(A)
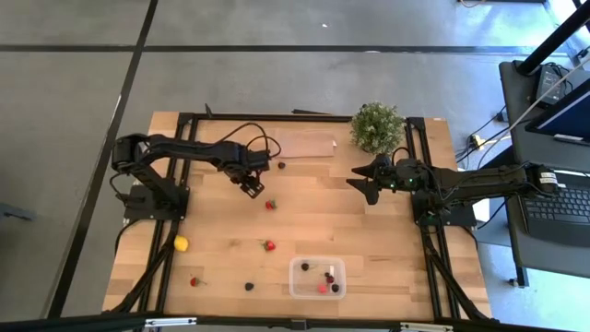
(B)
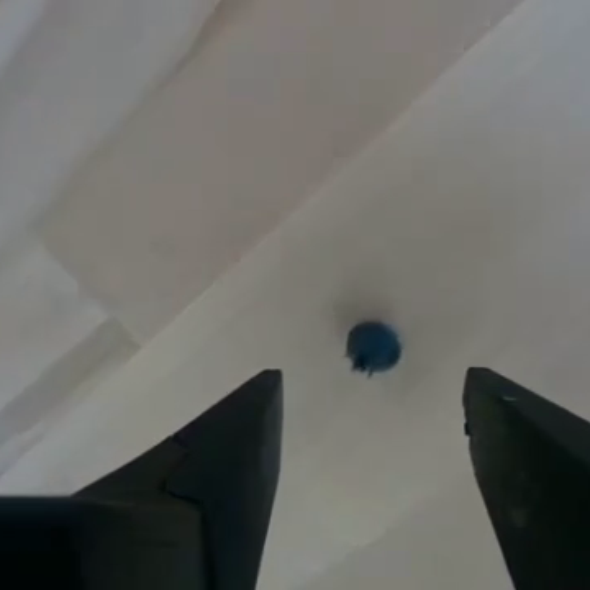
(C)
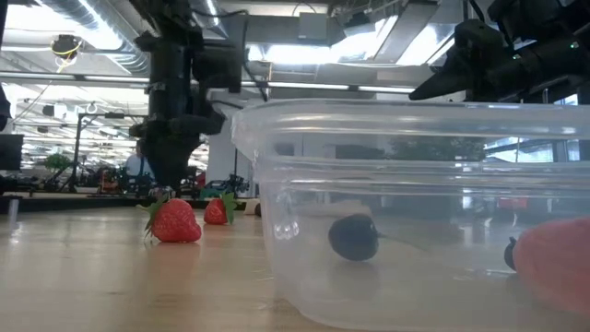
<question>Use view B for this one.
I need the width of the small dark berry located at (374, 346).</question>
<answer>The small dark berry located at (374, 346): about 15 mm.</answer>
